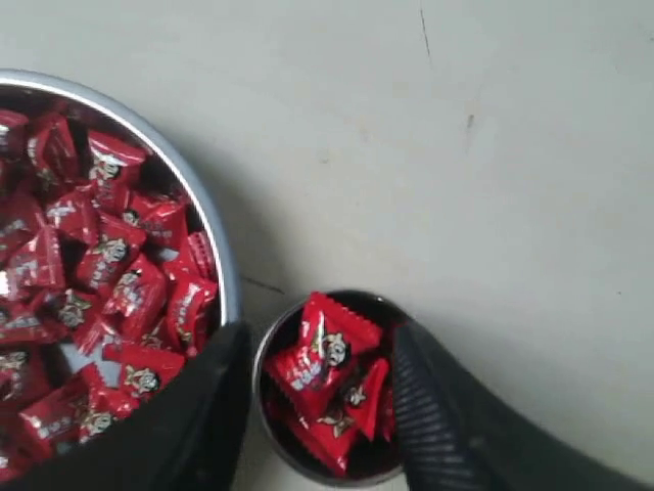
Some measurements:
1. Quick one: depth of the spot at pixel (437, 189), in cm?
26.8cm
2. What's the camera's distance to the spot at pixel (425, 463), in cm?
9.1cm
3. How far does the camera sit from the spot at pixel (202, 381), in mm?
88mm
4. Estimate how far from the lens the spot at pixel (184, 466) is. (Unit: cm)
6.6cm
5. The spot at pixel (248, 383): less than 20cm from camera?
yes
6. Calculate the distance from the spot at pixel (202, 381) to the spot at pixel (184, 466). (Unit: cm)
2.3cm
